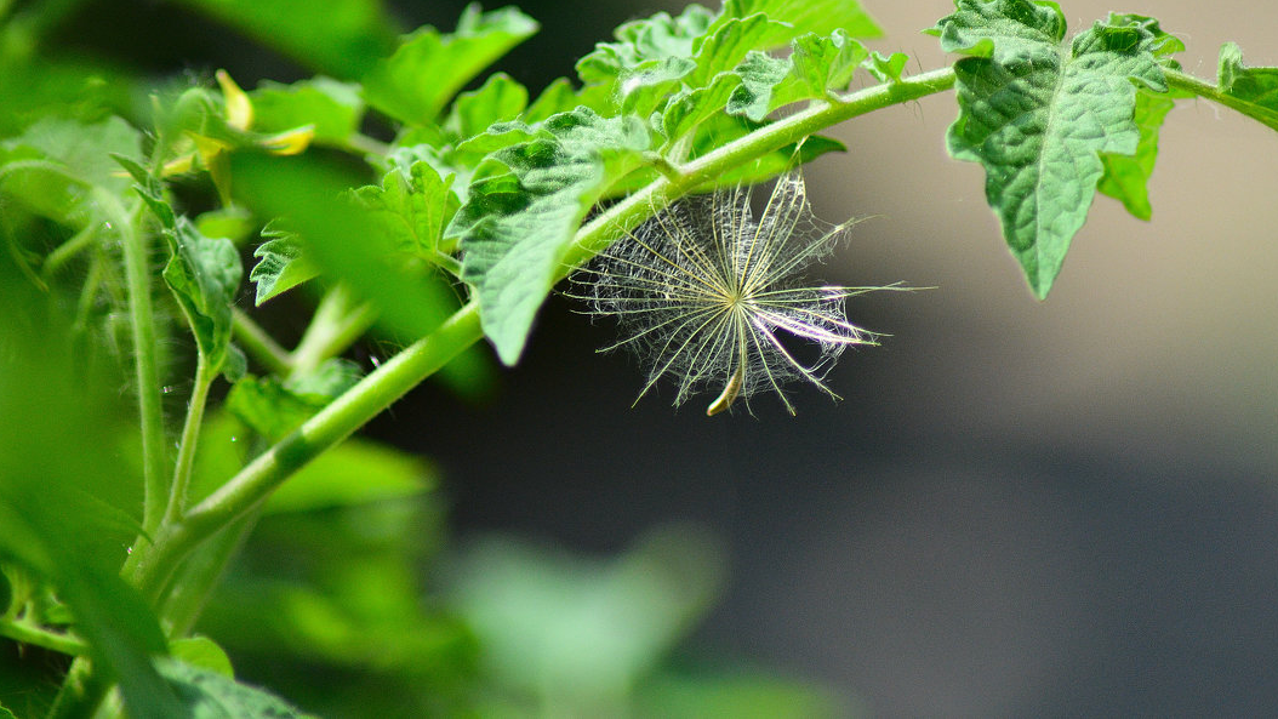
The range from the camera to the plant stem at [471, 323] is 139 mm.
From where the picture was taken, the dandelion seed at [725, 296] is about 174 mm away.
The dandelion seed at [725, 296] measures 32 mm across.
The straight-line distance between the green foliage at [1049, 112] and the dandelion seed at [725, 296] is 54 mm.
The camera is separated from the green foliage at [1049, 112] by 127 mm.
